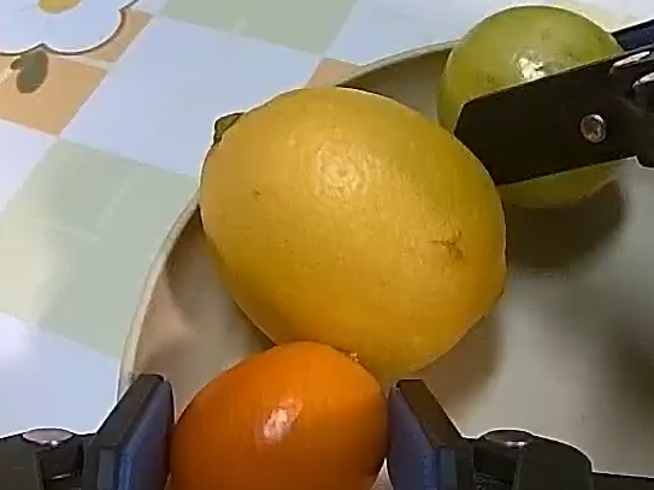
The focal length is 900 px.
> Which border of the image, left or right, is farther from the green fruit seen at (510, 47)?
left
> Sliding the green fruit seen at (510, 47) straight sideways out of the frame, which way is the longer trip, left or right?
left
